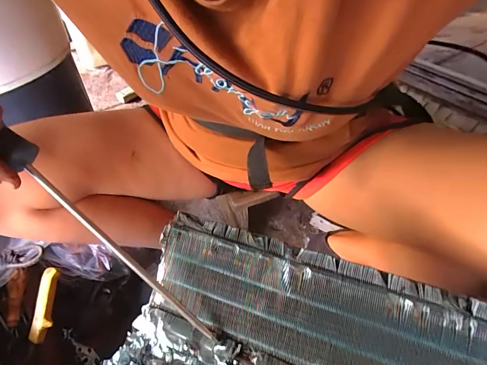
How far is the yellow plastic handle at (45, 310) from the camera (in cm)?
47.5
